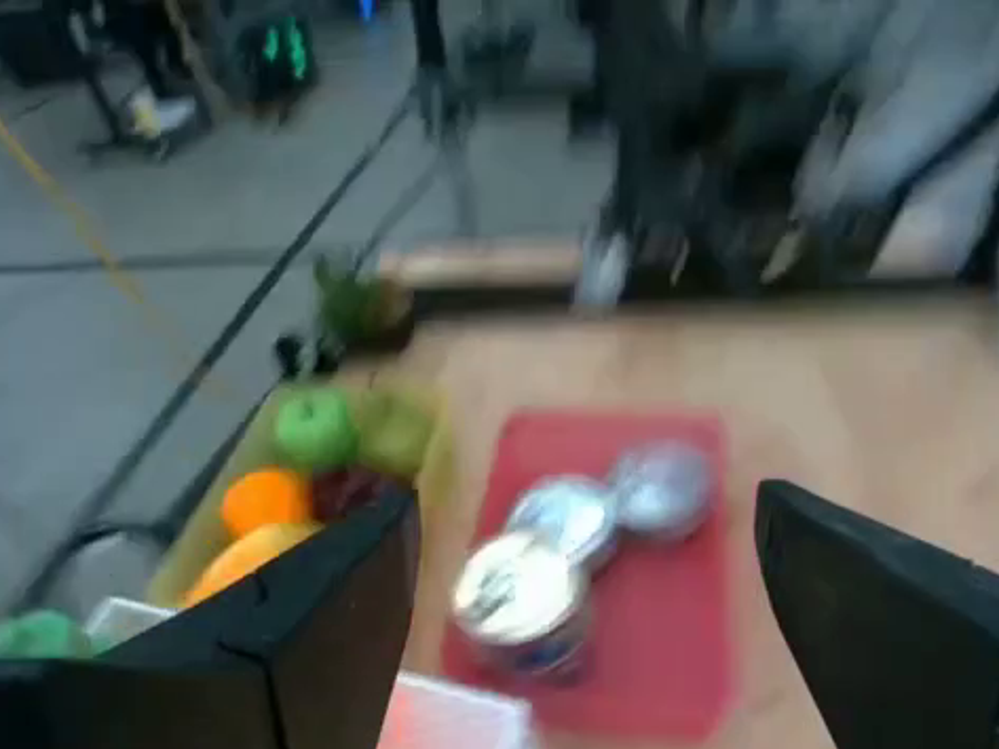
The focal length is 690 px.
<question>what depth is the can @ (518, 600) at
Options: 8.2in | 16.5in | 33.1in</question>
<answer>16.5in</answer>
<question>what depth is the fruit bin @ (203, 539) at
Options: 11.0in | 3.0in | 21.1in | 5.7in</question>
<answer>21.1in</answer>
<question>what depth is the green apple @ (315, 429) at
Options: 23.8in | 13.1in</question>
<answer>23.8in</answer>
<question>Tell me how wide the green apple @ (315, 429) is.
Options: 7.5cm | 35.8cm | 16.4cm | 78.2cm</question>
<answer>7.5cm</answer>
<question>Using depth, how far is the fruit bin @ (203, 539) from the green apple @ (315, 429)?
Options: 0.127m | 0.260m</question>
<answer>0.127m</answer>
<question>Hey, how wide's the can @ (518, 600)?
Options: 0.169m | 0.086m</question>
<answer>0.086m</answer>
